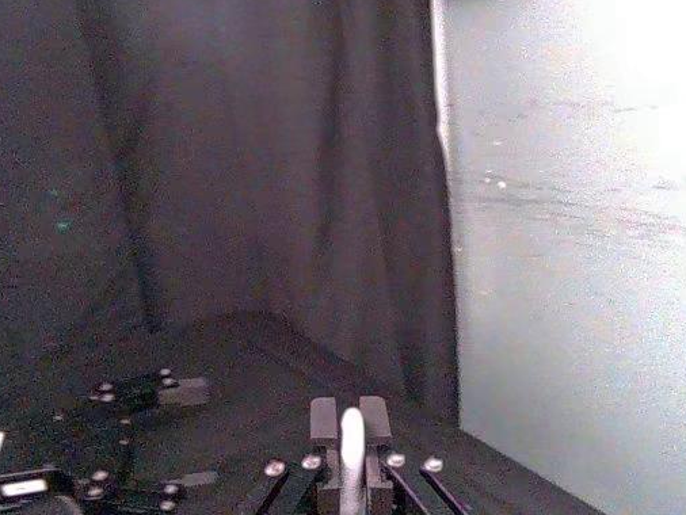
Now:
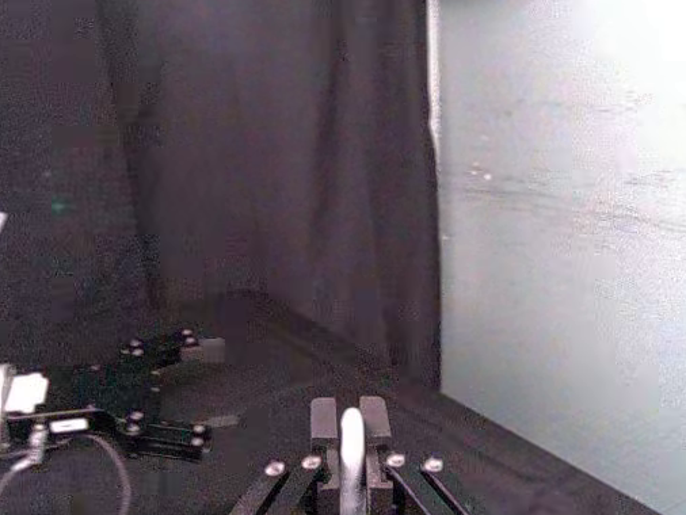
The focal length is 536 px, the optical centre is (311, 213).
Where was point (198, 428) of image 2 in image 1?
[170, 489]
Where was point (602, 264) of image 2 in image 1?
[629, 277]
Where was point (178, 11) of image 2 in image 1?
[168, 21]
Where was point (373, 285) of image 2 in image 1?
[384, 300]
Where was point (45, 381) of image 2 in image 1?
[0, 435]
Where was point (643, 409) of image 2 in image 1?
[681, 436]
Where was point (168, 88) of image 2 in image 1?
[161, 102]
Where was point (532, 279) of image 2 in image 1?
[553, 293]
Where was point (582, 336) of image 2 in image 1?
[609, 355]
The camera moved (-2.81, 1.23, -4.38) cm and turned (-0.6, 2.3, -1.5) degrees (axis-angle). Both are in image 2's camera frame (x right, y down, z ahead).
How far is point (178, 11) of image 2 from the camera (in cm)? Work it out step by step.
Match in image 1: (168, 21)
Lens distortion: small
Without the rotation = (168, 21) rotated by (0.6, -2.3, 1.5) degrees = (149, 8)
Shift in x = 149 - 178 = -29 px
Pixels from centre = 149 - 311 = -162 px
Depth = (focal length * move right - pixels from centre * move ahead) / shift = (536 * (-2.81) - (-162) * (-4.38)) / (-29) = (-1506.16 - 709.56) / (-29) = -2215.72 / (-29) = 76.4 cm
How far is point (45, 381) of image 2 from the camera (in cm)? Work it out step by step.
Match in image 1: (0, 435)
Lens distortion: small
Without the rotation = (0, 435) rotated by (0.6, -2.3, 1.5) degrees = (-34, 425)
Shift in x = -34 - 45 = -79 px
Pixels from centre = -34 - 311 = -345 px
Depth = (focal length * move right - pixels from centre * move ahead) / shift = (536 * (-2.81) - (-345) * (-4.38)) / (-79) = (-1506.16 - 1511.1) / (-79) = -3017.26 / (-79) = 38.2 cm
